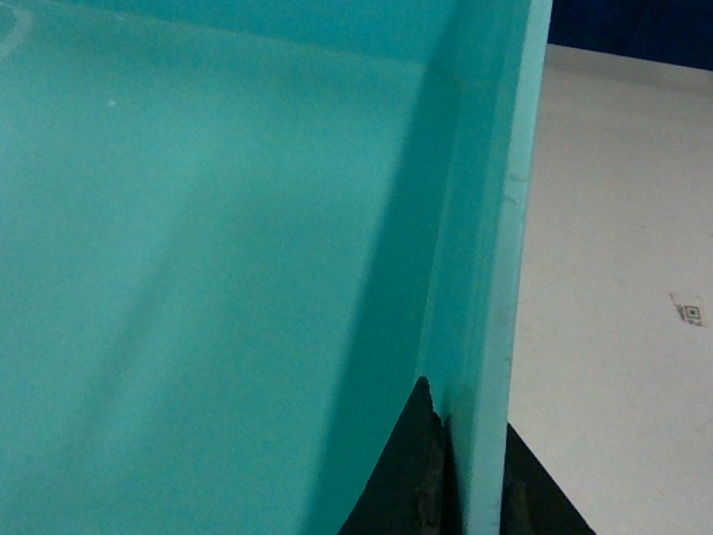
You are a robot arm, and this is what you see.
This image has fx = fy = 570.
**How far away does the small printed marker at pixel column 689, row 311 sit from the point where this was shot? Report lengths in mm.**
Around 285 mm.

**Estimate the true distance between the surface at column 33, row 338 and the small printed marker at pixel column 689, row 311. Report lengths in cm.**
Around 29.3 cm.

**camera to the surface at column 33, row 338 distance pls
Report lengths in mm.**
Around 173 mm.

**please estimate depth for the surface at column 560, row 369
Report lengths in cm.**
Around 26.6 cm.

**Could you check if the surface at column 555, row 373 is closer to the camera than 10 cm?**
No.

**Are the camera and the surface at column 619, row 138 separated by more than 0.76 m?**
No.

